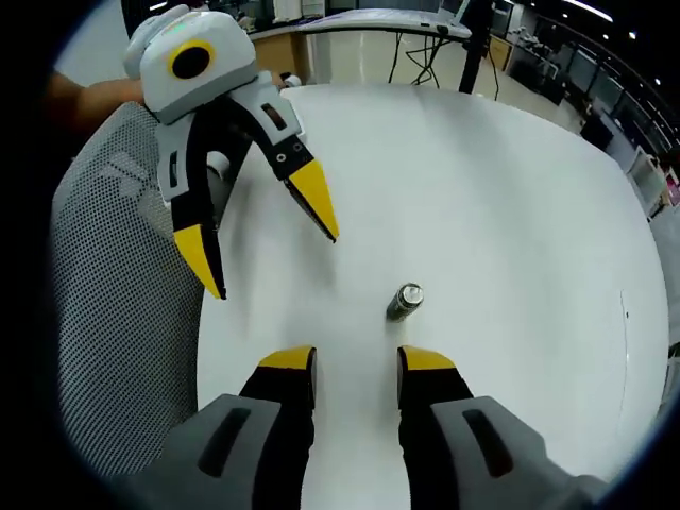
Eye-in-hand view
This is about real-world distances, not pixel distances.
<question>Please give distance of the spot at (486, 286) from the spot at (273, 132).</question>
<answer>20.7 centimetres</answer>
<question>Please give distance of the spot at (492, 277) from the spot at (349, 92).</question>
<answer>36.9 centimetres</answer>
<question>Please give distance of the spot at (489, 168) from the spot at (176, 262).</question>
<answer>37.9 centimetres</answer>
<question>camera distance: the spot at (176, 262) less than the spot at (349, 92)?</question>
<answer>yes</answer>
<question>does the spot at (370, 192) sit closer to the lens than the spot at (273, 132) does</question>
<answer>no</answer>
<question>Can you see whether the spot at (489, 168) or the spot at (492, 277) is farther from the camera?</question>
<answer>the spot at (489, 168)</answer>
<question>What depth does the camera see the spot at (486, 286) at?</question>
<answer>17.4 centimetres</answer>
